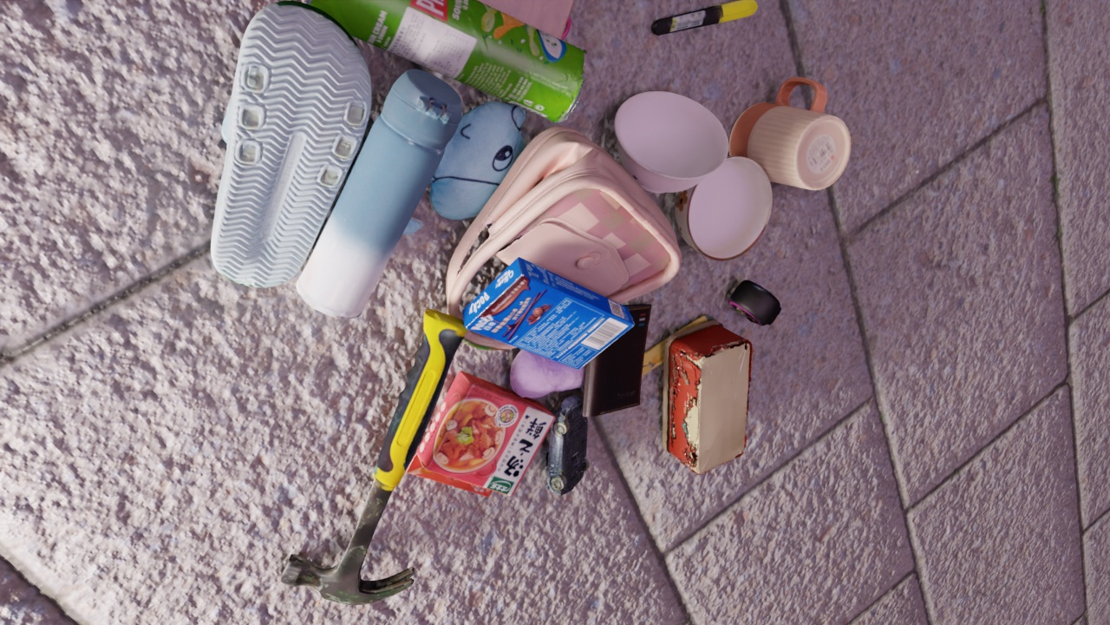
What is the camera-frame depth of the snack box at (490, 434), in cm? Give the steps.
Opposite edges: (508, 390), (462, 489)
True size across the line of sight ≈ 11.8 cm
Apparent size = √((508 − 462)² + (489 − 390)²) = 109 px
Focal length ≈ 800 px
Depth = focal length × true size / apparent size = 800 × 11.8 / 109 = 86.6 cm
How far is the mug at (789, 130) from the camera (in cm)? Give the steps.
Opposite edges: (729, 137), (851, 137)
True size across the line of sight ≈ 13.2 cm
Apparent size = 851 − 729 = 122 px
Depth = focal length × true size / apparent size = 800 × 13.2 / 122 = 86.6 cm
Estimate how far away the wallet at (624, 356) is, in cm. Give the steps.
Opposite edges: (627, 305), (614, 411)
True size across the line of sight ≈ 11.9 cm
Apparent size = √((627 − 614)² + (411 − 305)²) = 107 px
Depth = focal length × true size / apparent size = 800 × 11.9 / 107 = 89.0 cm
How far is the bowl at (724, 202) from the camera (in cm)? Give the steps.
Opposite edges: (731, 156), (730, 259)
True size across the line of sight ≈ 11.4 cm
Apparent size = √((731 − 730)² + (259 − 156)²) = 103 px
Depth = focal length × true size / apparent size = 800 × 11.4 / 103 = 88.5 cm
